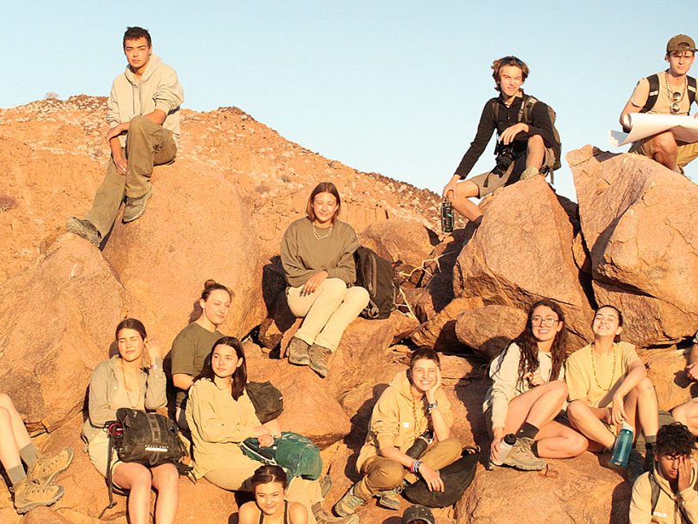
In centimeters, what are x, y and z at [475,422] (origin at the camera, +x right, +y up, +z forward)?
(106, -134, 872)

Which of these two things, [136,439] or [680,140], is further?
[680,140]

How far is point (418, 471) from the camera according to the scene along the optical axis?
7.32 metres

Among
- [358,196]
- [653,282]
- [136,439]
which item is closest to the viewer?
[136,439]

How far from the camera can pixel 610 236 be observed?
30.6 feet

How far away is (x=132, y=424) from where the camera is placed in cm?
730

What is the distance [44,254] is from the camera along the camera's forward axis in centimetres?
950

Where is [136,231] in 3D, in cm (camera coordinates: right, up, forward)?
(-204, 29, 992)

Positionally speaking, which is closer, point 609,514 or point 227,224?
point 609,514

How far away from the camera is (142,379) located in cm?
780

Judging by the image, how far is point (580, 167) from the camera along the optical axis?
34.3 feet

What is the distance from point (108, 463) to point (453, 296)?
4.51 m

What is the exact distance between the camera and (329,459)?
8.48m

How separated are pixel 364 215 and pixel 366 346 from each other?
10072 mm

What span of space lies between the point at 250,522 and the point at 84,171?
721 cm

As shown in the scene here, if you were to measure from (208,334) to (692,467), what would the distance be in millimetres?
3616

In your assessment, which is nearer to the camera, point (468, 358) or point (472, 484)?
point (472, 484)

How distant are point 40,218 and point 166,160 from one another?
2.20 meters

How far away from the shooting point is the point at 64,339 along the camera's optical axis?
8.48 m

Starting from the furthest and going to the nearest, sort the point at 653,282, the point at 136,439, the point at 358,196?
the point at 358,196, the point at 653,282, the point at 136,439

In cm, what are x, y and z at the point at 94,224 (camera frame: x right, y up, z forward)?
(-238, 35, 963)

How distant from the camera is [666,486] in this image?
22.8ft

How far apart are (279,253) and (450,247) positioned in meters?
2.55
